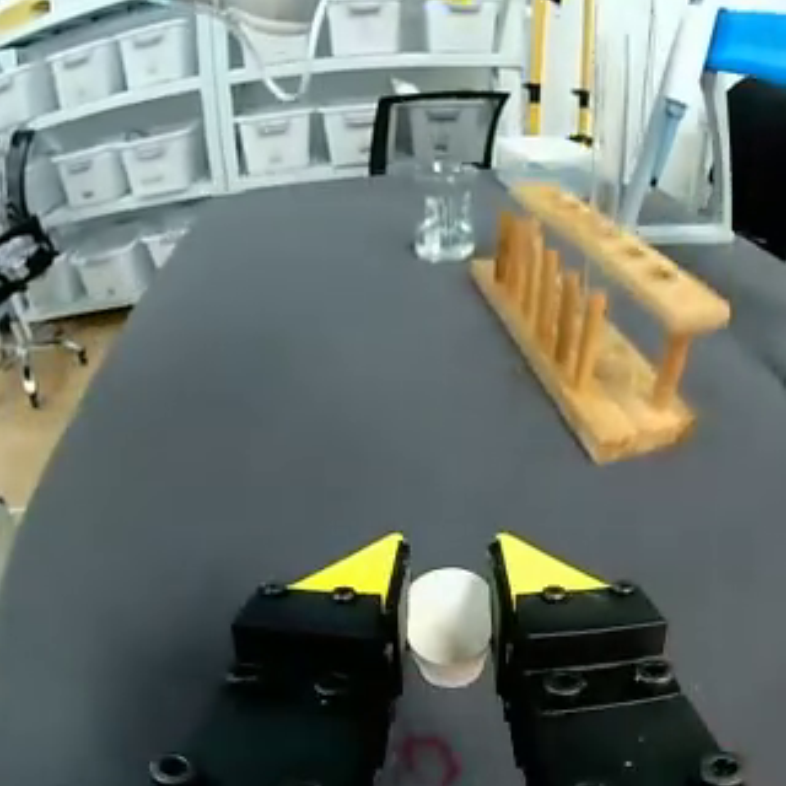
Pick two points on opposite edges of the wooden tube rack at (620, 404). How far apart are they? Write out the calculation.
Real span ≈ 10.7 cm
Opposite edges: (548, 391), (645, 243)
Apparent span = √((645 − 548)² + (391 − 243)²) = 177 px
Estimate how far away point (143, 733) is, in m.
0.13
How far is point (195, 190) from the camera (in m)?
1.73
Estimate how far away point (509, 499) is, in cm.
24.5
